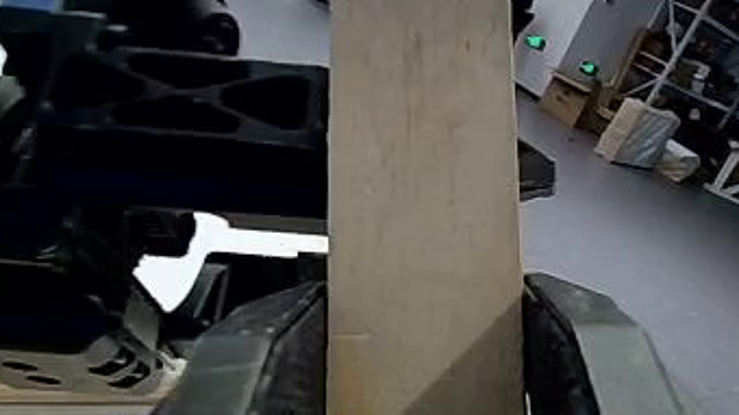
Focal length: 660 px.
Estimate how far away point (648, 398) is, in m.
0.066
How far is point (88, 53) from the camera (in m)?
0.130
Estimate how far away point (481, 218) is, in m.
0.100
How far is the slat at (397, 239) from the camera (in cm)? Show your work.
True size: about 2.9 cm
Endpoints: (331, 239), (520, 239)
Size in the image = 520 - 331 = 189 px
Distance = focal length * true size / size in the image = 660 * 2.9 / 189 = 10.1 cm
